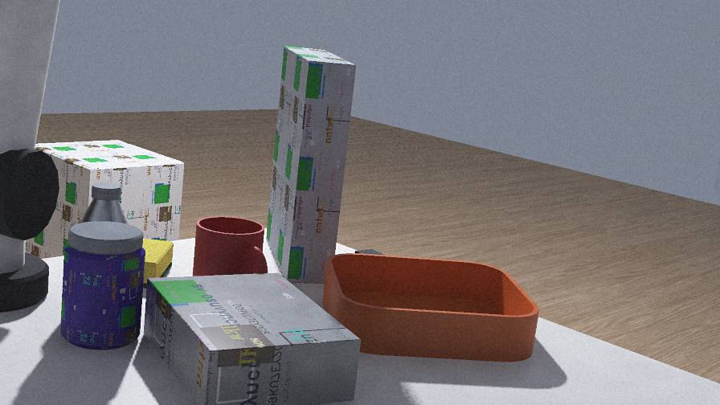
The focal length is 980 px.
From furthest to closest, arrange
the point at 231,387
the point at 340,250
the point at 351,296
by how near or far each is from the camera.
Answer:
the point at 340,250, the point at 351,296, the point at 231,387

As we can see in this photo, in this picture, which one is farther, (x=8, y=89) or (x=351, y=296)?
(x=351, y=296)

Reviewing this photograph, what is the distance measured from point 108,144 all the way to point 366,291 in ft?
5.665

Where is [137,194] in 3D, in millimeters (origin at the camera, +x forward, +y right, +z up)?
(2549, -583, 20)

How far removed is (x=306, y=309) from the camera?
95.4cm

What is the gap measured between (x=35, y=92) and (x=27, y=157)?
7.3 centimetres

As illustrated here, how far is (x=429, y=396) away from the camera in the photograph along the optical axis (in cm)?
93.5

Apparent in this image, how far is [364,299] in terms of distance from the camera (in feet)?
3.902

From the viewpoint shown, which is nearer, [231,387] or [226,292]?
[231,387]

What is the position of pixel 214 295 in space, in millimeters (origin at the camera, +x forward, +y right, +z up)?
(965, -144, -92)

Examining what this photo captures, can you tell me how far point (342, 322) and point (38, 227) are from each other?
1.125 feet

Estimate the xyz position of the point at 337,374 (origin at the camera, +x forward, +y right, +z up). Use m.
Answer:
(0.890, -0.021, -0.157)

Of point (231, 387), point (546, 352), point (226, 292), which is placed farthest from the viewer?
point (546, 352)

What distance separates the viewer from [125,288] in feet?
3.104

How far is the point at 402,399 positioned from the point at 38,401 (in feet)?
1.070

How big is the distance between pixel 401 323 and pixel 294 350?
0.612ft

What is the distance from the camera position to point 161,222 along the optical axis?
8.627 ft

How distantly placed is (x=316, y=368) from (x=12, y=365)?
11.07 inches

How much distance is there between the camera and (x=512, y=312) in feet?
3.783

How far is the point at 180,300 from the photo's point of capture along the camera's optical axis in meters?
0.940

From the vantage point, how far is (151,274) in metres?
1.142

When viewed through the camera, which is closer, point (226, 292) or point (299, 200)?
point (226, 292)

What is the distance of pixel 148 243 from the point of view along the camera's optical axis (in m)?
1.217
